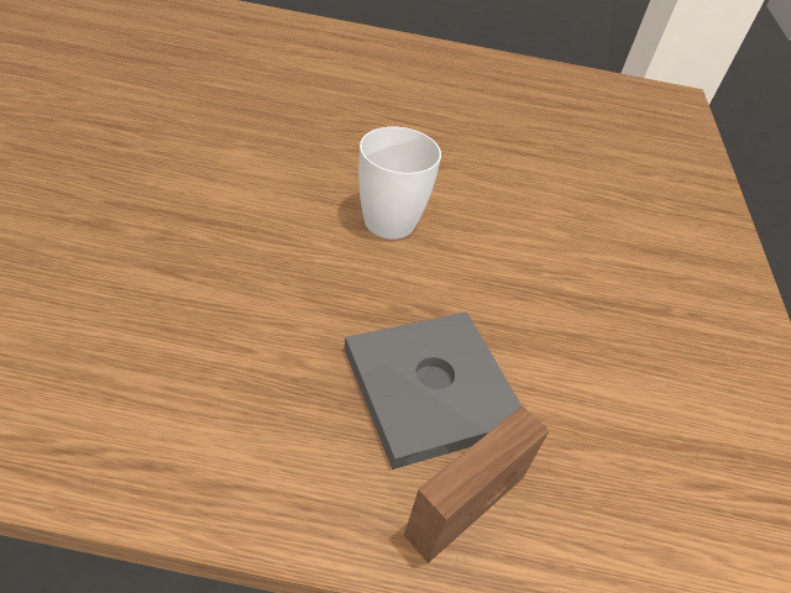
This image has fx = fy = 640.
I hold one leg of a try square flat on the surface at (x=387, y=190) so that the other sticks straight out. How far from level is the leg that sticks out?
About 4°.

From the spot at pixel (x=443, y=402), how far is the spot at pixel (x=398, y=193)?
About 21.2 cm.

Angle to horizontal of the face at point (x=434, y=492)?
About 0°.

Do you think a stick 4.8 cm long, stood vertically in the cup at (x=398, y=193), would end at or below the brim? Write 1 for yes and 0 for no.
1

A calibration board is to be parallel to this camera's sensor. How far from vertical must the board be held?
About 46°.

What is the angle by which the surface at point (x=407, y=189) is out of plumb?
About 3°.

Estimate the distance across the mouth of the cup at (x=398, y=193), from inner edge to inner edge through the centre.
About 7.7 cm.

